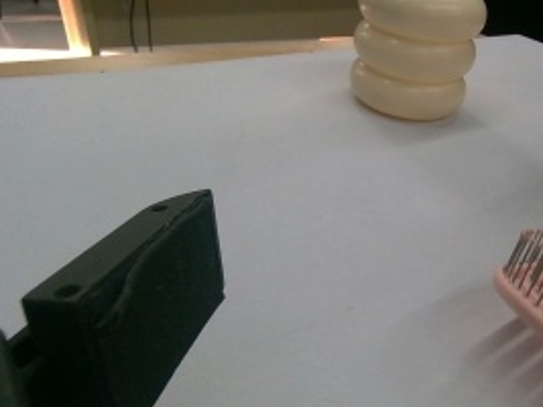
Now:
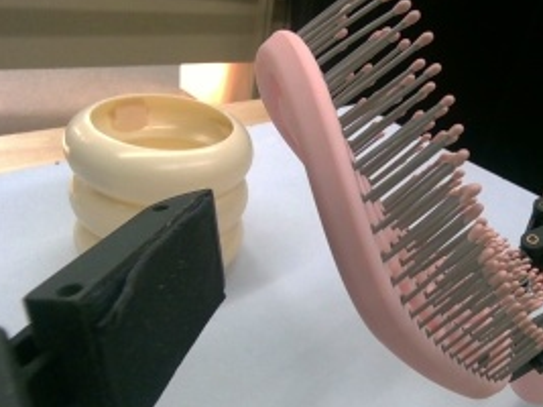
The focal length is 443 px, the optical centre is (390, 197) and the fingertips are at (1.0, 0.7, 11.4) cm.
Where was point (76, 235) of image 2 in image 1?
[353, 76]
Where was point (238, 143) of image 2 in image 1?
[477, 0]
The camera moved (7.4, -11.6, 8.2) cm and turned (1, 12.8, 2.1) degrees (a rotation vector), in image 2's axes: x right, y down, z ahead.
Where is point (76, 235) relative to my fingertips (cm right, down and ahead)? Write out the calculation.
Same point in image 1: (353, 76)
Lens distortion: small
Without the rotation = (353, 76) rotated by (-1, -12.8, -2.1) degrees = (246, 82)
Disparity in x = 246 - 76 = 170 px
Pixels from centre = 246 - 390 = -144 px
Depth = (focal length * move right - pixels from centre * move ahead) / disparity = (443 * 7.4 - (-144) * 8.2) / 170 = (3278.2 - (-1180.8)) / 170 = 4459 / 170 = 26.2 cm
Right of the camera ≈ -18.8 cm
Down from the camera ≈ 2.2 cm
From the fingertips = (right, down, depth) - fingertips = (-18.8, 2.2, 26.2) - (1.0, 0.7, 11.4) = (-19.8, 1.5, 14.8) cm
Between the fingers? no
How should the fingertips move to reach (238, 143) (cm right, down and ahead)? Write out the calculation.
Same point in image 1: (477, 0)
Lens distortion: small
Without the rotation = (477, 0) rotated by (-1, -12.8, -2.1) degrees = (370, 11)
Disparity in x = 370 - 238 = 132 px
Pixels from centre = 370 - 390 = -20 px
Depth = (focal length * move right - pixels from centre * move ahead) / disparity = (443 * 7.4 - (-20) * 8.2) / 132 = (3278.2 - (-164)) / 132 = 3442.2 / 132 = 26.1 cm
Right of the camera = (x - centre x) * depth / focal length = (238 - 390) * 26.1 / 443 = -9.0 cm
Down from the camera = (y - centre y) * depth / focal length = (143 - 197) * 26.1 / 443 = -3.2 cm
From the fingertips = (right, down, depth) - fingertips = (-9.0, -3.2, 26.1) - (1.0, 0.7, 11.4) = (-10.0, -3.9, 14.7) cm
Between the fingers? no
